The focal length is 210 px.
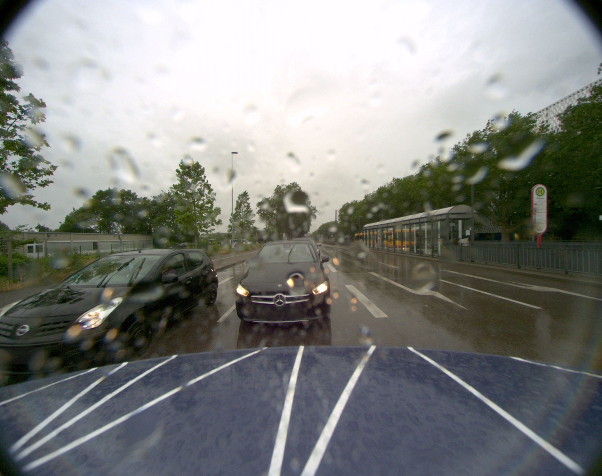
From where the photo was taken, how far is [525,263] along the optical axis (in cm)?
794

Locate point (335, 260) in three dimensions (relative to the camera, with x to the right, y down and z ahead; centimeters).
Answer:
(249, 149, 1584)

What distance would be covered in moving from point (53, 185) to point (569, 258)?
18132mm

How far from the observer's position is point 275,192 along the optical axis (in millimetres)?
60981

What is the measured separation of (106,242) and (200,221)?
128ft

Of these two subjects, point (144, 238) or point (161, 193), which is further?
point (161, 193)

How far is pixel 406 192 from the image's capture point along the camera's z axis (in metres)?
51.0

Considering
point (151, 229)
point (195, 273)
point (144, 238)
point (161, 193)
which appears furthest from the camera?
point (151, 229)

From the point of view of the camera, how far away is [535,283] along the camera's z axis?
6.89m

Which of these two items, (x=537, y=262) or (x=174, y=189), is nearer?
(x=537, y=262)

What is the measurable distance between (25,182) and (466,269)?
17.8m

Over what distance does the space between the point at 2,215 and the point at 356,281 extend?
12.8 metres

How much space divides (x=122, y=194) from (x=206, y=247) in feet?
173

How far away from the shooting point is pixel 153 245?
55.5 metres

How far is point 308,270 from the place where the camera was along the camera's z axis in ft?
14.8

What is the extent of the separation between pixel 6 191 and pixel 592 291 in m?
17.7

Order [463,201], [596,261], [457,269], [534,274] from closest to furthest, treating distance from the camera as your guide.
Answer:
[596,261] < [534,274] < [457,269] < [463,201]

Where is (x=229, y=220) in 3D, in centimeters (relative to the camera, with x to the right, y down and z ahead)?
(-1041, -283, 3026)

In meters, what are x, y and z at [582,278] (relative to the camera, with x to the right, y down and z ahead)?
(8.63, 1.17, 6.52)

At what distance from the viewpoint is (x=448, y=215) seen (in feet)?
39.4

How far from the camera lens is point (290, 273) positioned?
13.9 feet

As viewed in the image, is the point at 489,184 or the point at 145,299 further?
the point at 489,184

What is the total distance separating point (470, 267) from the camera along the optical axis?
9.77 metres
